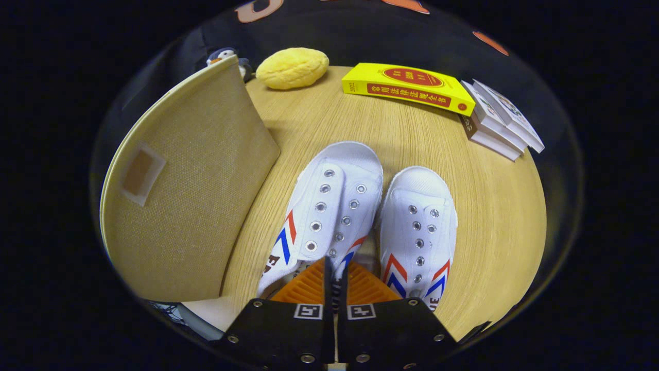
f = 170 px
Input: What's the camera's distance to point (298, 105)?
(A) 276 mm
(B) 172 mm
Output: A
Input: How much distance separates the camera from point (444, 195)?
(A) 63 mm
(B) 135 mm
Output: B
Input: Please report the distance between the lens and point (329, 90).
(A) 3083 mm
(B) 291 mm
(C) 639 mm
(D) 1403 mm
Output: B
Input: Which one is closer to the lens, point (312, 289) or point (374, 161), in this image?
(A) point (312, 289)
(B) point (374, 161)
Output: A
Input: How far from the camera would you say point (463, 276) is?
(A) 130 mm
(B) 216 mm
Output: A
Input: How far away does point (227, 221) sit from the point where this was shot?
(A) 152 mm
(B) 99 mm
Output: A
